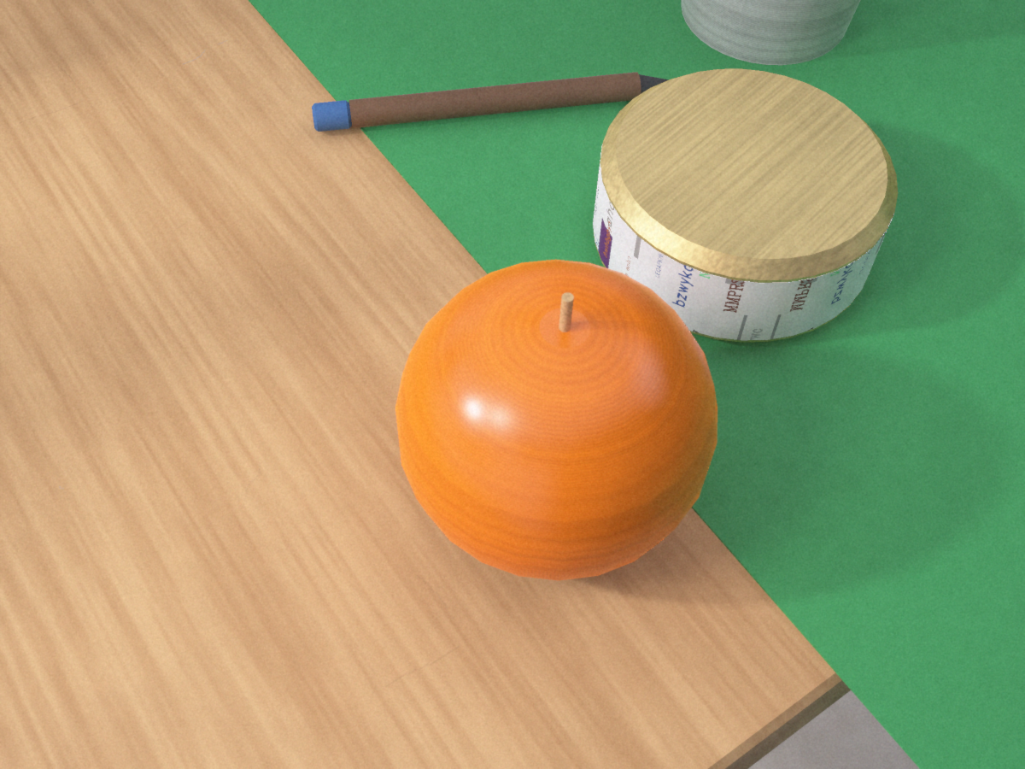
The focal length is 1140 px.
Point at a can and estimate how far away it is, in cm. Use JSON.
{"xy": [744, 202], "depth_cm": 31.5}
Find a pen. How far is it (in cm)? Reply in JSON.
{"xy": [480, 101], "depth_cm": 37.7}
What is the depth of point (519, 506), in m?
0.240
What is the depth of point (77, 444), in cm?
30.7
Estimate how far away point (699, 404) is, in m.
0.251
